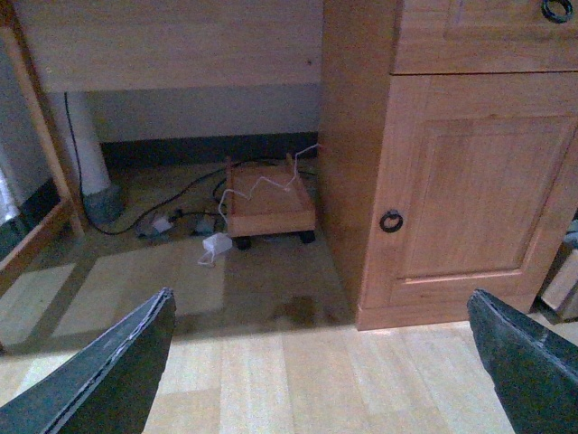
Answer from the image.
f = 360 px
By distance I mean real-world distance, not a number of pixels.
range the spot at (48, 405) to the spot at (550, 106)	28.8 inches.
the spot at (223, 250) → the spot at (156, 386) length	39.5 inches.
depth diff the spot at (218, 303) - the spot at (550, 106)	12.0 inches.
depth of the spot at (156, 386)	3.5 inches.
depth at the spot at (540, 250)	28.4 inches.
the spot at (523, 119) to the spot at (540, 250) straight line	11.4 inches.
farther one between the spot at (48, 405) and the spot at (223, 250)	The spot at (223, 250).
